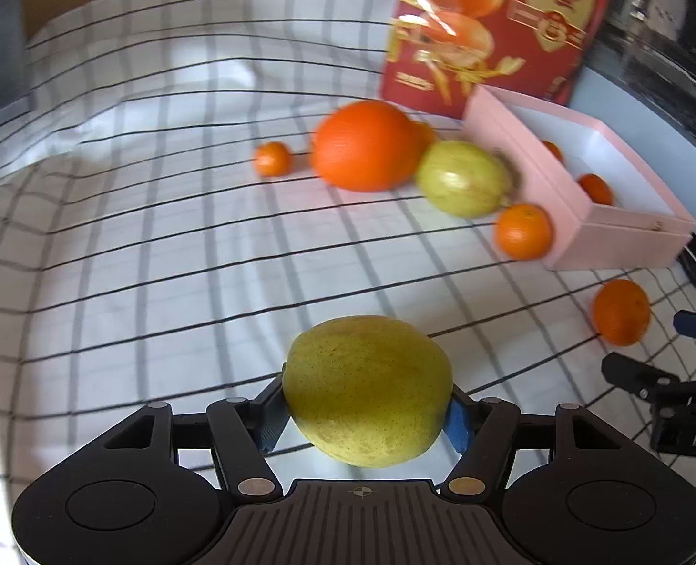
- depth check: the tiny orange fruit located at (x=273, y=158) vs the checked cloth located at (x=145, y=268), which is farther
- the tiny orange fruit
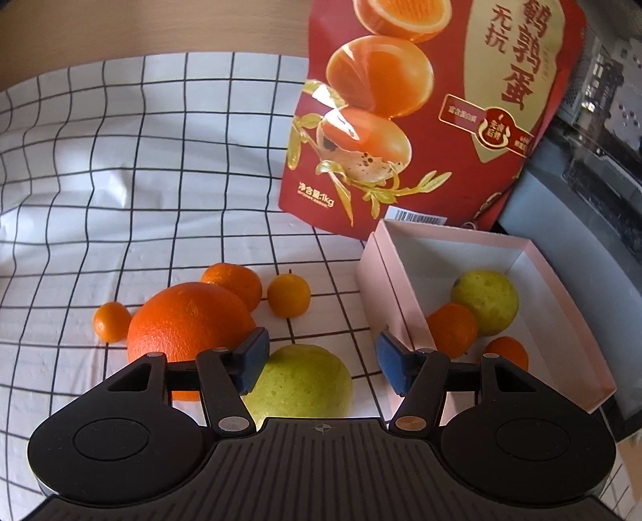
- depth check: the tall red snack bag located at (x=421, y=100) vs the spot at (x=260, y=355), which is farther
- the tall red snack bag located at (x=421, y=100)
